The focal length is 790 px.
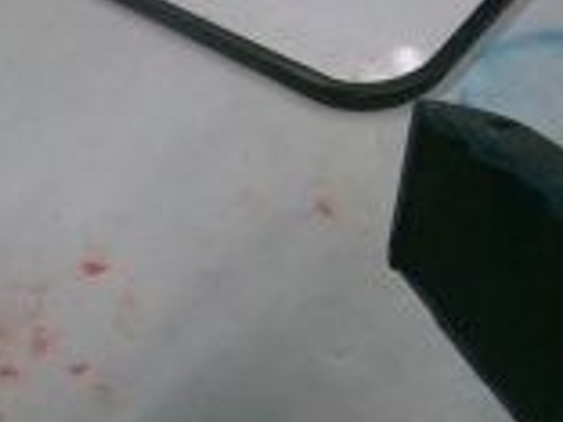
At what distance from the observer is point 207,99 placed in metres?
0.172

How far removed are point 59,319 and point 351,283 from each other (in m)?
0.053

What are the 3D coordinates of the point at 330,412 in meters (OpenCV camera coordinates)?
(0.007, 0.033, 0.134)

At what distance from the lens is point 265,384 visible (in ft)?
0.446

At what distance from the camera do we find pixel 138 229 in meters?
0.153

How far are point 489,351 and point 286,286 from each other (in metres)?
0.052

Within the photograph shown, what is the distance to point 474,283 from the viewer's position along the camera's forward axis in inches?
3.98

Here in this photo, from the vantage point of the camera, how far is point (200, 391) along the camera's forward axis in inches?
5.31

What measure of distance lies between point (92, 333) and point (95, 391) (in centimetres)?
1.1

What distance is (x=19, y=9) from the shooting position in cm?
19.0

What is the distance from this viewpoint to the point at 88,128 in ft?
0.551

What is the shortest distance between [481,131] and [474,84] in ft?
0.242

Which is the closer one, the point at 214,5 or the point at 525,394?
the point at 525,394

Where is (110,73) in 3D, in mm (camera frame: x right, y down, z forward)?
(-39, -32, 177)

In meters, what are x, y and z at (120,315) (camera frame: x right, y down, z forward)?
(-0.030, 0.019, 0.143)

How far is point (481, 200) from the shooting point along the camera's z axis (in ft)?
0.326

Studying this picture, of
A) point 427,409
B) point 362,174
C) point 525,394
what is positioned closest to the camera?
point 525,394

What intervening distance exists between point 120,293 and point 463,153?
7.1 centimetres

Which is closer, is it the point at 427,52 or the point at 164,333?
the point at 164,333

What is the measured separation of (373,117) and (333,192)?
0.021 m

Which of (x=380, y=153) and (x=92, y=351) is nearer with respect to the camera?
(x=92, y=351)

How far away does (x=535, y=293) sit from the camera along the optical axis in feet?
0.302

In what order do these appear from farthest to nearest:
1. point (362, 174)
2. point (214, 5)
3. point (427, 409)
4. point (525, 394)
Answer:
point (214, 5) > point (362, 174) > point (427, 409) > point (525, 394)
